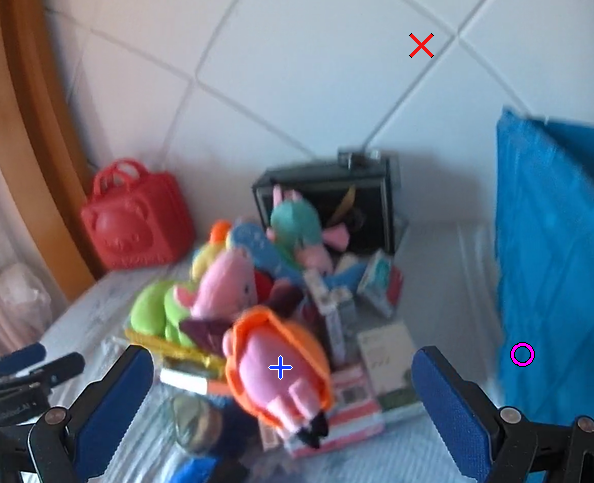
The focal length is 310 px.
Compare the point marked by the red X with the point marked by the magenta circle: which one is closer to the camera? Going with the point marked by the magenta circle.
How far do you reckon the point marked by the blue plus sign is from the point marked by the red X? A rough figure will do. Best guess: 0.63 m.
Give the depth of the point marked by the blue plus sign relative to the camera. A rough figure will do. The camera is 0.28 m from the point marked by the blue plus sign.
